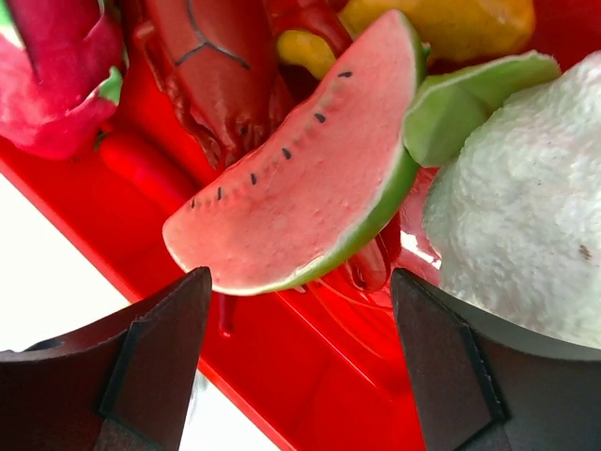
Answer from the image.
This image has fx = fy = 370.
Does nudging the pink dragon fruit at column 47, row 75 on its left side, as the camera sees it, move it farther or closer, relative to the watermelon wedge at column 300, row 197?

closer

Suppose an object were set at the exact midpoint of the pink dragon fruit at column 47, row 75 and the red crayfish at column 221, row 66. Would it show up right of the pink dragon fruit at column 47, row 75 in the image?

yes

In a left-right mirrored copy of the photo, which side of the watermelon wedge at column 300, row 197 is the white cauliflower at column 526, row 207 on, left or right?

left

If each object's y is its pixel distance from the top edge of the image, which is farther from zero, the white cauliflower at column 526, row 207 or the pink dragon fruit at column 47, row 75?

the white cauliflower

A crop window is centered on the red crayfish at column 221, row 66. To re-center it on the white cauliflower at column 526, row 207, which way should it slide, left or right?

right

